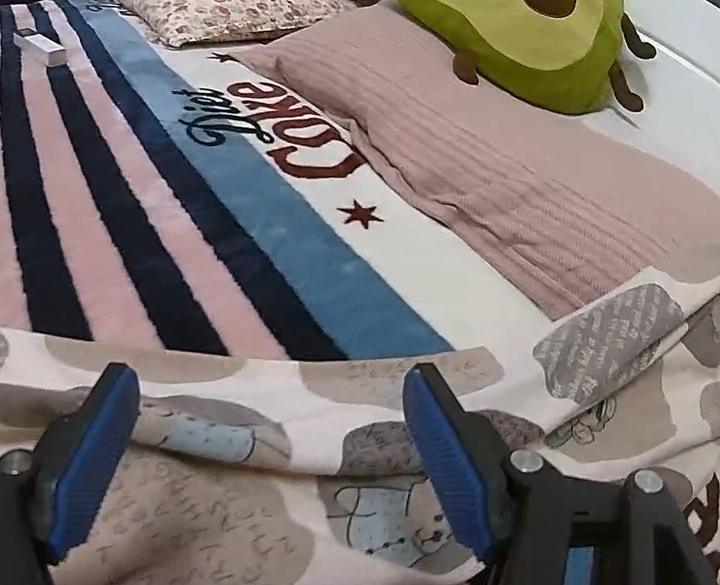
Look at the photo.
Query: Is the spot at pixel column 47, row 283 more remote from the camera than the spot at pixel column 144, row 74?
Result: no
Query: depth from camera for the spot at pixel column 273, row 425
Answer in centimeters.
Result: 18.5
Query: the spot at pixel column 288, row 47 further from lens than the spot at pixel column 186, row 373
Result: yes
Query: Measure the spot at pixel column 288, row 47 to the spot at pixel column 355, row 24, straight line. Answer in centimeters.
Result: 10.0
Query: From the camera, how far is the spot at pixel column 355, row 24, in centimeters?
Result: 54.5
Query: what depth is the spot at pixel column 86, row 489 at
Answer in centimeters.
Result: 7.1
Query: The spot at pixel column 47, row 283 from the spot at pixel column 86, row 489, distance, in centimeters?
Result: 21.0
